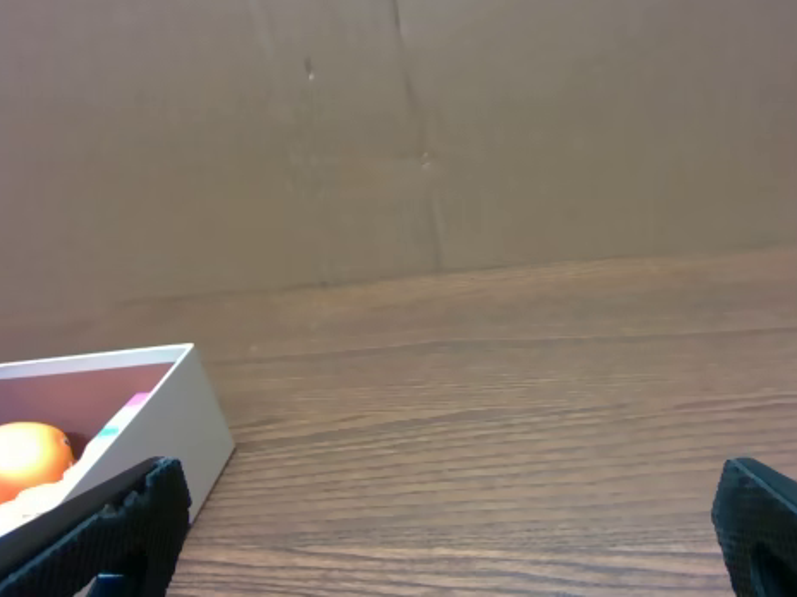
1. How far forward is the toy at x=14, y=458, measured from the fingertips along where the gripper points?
Something like 20.2cm.
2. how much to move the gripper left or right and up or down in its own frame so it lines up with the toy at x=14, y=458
The gripper should go 27.7cm to the left and 17.7cm down.
